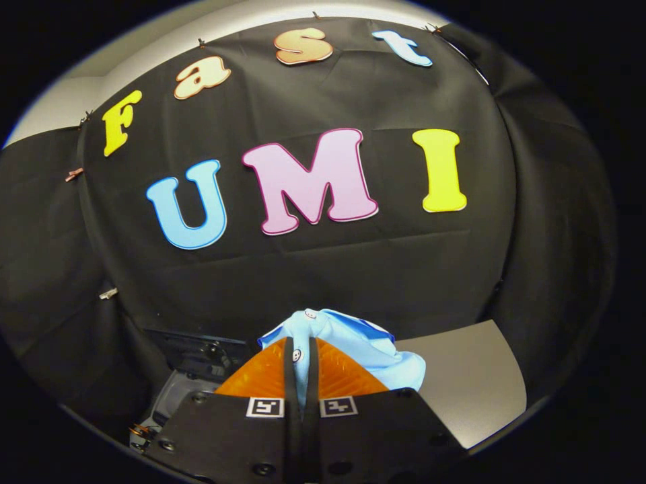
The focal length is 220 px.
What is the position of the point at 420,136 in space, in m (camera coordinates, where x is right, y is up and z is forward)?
(0.287, 0.346, 0.521)

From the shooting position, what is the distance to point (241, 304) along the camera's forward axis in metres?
0.74

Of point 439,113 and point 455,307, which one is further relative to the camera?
point 455,307

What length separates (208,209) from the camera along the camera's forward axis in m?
0.62

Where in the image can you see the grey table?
[465,390]

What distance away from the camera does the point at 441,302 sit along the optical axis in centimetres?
72.2

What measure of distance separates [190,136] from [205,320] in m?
0.81

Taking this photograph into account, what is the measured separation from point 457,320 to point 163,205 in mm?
1253

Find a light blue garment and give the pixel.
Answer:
(350, 347)

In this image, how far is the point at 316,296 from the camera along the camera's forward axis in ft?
2.38

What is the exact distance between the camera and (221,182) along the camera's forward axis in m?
0.59

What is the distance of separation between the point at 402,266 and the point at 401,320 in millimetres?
267

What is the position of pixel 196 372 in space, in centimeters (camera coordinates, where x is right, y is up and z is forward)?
(-33.8, -41.0, 42.8)

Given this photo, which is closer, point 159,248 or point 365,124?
point 365,124

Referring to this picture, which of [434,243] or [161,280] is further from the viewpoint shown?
[161,280]

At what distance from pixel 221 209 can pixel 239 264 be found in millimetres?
216

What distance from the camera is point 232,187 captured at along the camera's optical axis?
60.2 cm

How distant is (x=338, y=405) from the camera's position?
60 mm

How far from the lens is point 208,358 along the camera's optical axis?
0.39m
